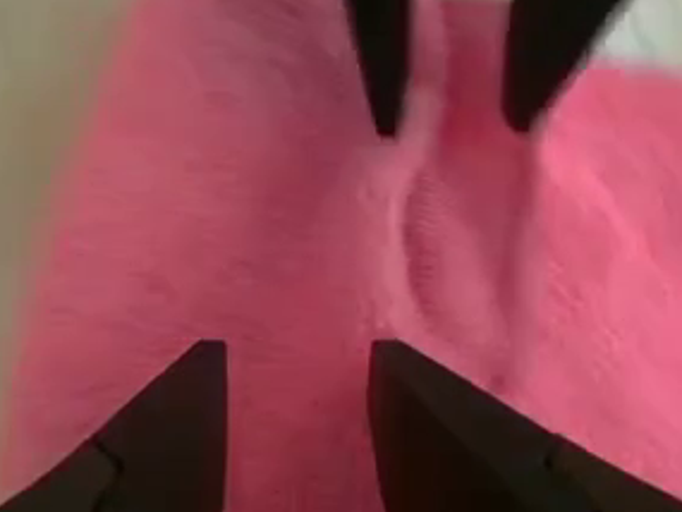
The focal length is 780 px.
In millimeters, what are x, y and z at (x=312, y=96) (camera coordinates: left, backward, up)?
(7, -175, 36)

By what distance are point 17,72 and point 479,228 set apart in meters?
0.11

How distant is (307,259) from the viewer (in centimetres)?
16.1

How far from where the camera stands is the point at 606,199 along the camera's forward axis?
198 mm

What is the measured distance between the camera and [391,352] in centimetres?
10.3

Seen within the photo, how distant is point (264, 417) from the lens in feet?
0.48

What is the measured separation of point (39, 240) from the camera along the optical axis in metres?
0.14

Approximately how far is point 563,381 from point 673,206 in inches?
2.40

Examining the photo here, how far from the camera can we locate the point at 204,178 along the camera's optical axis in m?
0.16

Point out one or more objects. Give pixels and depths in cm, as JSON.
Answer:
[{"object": "pink towel", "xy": [527, 281], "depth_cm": 18.1}]

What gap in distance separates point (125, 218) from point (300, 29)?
6.3cm

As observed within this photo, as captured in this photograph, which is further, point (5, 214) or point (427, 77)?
point (427, 77)

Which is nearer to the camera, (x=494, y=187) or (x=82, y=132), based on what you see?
(x=82, y=132)

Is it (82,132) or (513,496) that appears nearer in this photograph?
(513,496)

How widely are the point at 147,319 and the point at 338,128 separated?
0.201 ft

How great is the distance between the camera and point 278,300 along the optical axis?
0.16m

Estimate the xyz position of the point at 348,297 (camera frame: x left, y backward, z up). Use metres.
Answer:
(-0.001, -0.160, -0.008)

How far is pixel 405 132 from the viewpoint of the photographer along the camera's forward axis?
0.592 ft
